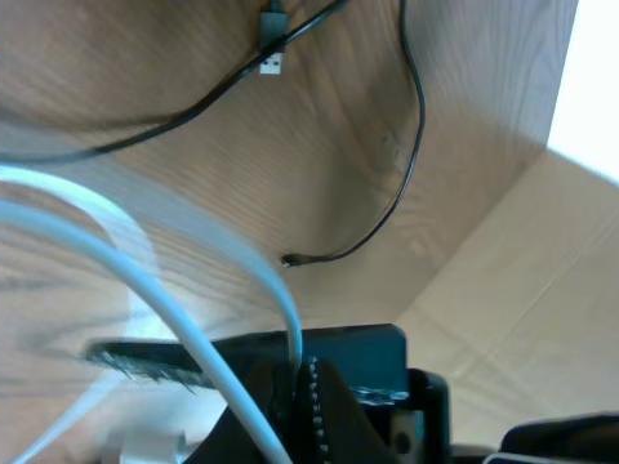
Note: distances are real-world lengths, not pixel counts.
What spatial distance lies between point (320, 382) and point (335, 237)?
1.239ft

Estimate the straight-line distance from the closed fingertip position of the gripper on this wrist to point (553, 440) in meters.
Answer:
0.123

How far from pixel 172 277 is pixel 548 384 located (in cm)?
74.2

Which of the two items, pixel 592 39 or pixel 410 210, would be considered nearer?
pixel 410 210

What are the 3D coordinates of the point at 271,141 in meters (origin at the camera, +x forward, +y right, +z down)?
(0.291, -0.027, -0.063)

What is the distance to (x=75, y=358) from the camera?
0.287 m

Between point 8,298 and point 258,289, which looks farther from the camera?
point 258,289

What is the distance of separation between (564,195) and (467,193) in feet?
0.949

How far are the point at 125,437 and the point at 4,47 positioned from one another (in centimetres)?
37.8

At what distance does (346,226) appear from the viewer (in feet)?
1.493

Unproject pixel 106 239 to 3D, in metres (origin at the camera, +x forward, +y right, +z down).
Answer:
(0.243, -0.121, 0.004)

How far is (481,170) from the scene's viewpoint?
672 mm

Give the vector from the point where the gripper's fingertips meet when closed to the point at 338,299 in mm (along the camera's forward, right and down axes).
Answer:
(484, 44, 59)

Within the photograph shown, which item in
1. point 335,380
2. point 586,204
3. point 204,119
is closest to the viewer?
point 335,380

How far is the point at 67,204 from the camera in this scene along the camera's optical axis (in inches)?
8.35

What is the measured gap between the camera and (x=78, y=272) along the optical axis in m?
0.243

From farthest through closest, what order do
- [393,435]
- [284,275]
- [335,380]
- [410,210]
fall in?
[410,210], [284,275], [393,435], [335,380]

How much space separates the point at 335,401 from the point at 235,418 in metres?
0.017

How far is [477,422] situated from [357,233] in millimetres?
533

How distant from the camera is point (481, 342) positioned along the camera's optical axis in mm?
827

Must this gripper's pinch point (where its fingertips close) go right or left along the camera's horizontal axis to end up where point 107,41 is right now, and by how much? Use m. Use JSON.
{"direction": "left", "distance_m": 0.084}

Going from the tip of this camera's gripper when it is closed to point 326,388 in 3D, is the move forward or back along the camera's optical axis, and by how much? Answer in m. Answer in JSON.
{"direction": "back", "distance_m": 0.019}

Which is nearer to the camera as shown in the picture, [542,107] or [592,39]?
[592,39]

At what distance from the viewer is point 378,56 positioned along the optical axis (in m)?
0.317

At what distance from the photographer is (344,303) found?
23.92 inches

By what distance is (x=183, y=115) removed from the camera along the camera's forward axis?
0.750ft

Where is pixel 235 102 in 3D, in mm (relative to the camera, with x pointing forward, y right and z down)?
(248, -44, -77)
